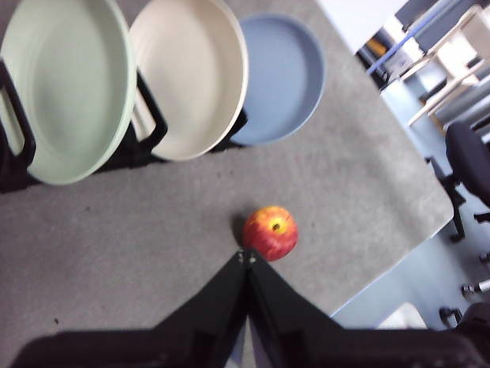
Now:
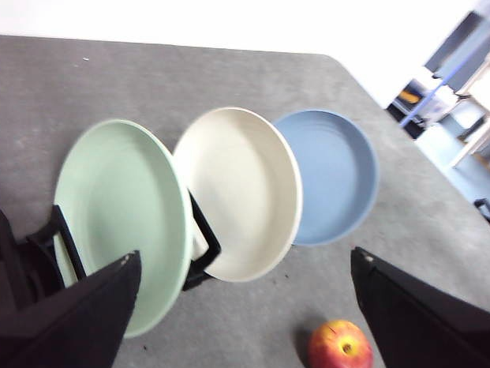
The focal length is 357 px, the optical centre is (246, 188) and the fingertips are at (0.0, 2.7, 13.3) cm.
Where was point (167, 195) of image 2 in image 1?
[112, 55]
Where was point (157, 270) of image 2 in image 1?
[97, 130]
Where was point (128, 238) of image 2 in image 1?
[73, 99]
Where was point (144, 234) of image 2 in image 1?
[89, 95]
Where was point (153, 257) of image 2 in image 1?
[95, 118]
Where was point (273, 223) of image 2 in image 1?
[219, 110]
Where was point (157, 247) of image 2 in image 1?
[100, 108]
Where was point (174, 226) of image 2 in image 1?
[117, 87]
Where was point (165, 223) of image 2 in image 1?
[110, 83]
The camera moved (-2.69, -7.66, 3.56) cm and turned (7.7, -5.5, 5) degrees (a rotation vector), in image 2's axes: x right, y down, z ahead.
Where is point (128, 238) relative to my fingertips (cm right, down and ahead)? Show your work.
Same point in image 1: (73, 99)
Lens distortion: small
Corrected for the turn = (73, 99) rotated by (-7.7, 5.5, -5) degrees = (112, 164)
Disparity in y = 164 − 238 = -74 px
Pixels from centre = 164 − 188 = -24 px
Depth = (focal length × move down − pixels from centre × move ahead) / disparity = (357 × (-7.66) − (-24) × 3.56) / (-74) = (-2734.62 − (-85.44)) / (-74) = -2649.18 / (-74) = 35.8 cm
Right of the camera = (x − centre x) × depth / focal length = (128 − 246) × 35.8 / 357 = -11.8 cm
Down from the camera = (y − centre y) × depth / focal length = (238 − 188) × 35.8 / 357 = 5.0 cm
Offset = (right, down, depth) − fingertips = (-11.8, 5.0, 35.8) − (0.0, 2.7, 13.3) = (-11.8, 2.3, 22.5) cm
Would closing now pinch that exact spot? no
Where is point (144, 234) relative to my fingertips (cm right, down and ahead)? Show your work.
Same point in image 1: (89, 95)
Lens distortion: small
Corrected for the turn = (89, 95) rotated by (-7.7, 5.5, -5) degrees = (126, 159)
Disparity in y = 159 − 234 = -75 px
Pixels from centre = 159 − 188 = -29 px
Depth = (focal length × move down − pixels from centre × move ahead) / disparity = (357 × (-7.66) − (-29) × 3.56) / (-75) = (-2734.62 − (-103.24)) / (-75) = -2631.38 / (-75) = 35.1 cm
Right of the camera = (x − centre x) × depth / focal length = (144 − 246) × 35.1 / 357 = -10.0 cm
Down from the camera = (y − centre y) × depth / focal length = (234 − 188) × 35.1 / 357 = 4.5 cm
Offset = (right, down, depth) − fingertips = (-10.0, 4.5, 35.1) − (0.0, 2.7, 13.3) = (-10.0, 1.8, 21.8) cm
Would closing now pinch that exact spot? no
